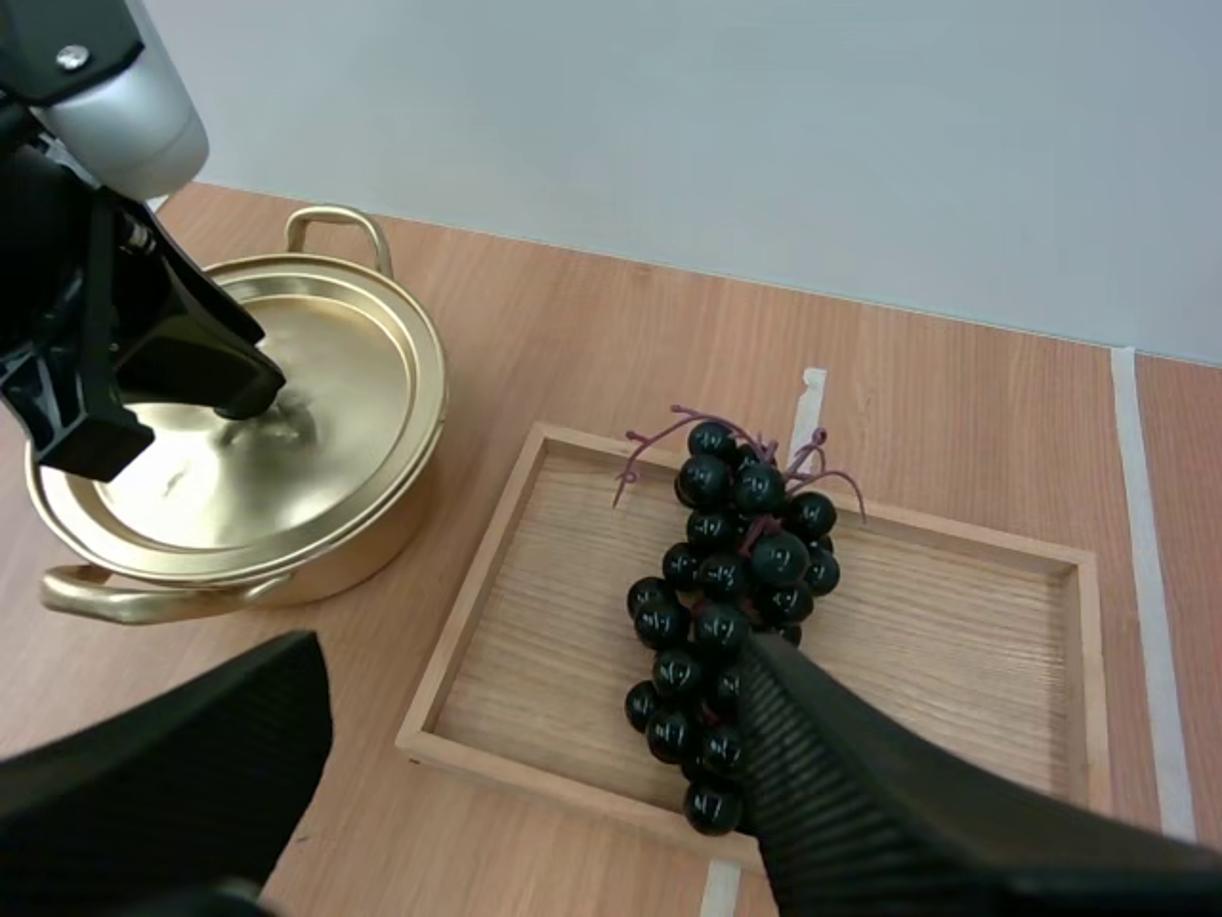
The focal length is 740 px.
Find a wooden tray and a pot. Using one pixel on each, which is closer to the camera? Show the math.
Wooden tray: at (961, 629), depth ~ 31.7 cm
Pot: at (281, 507), depth ~ 28.6 cm
Depths: 28.6 < 31.7
Closer to the camera: pot
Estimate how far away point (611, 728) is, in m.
0.299
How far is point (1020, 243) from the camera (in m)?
0.373
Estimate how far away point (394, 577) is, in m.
0.346
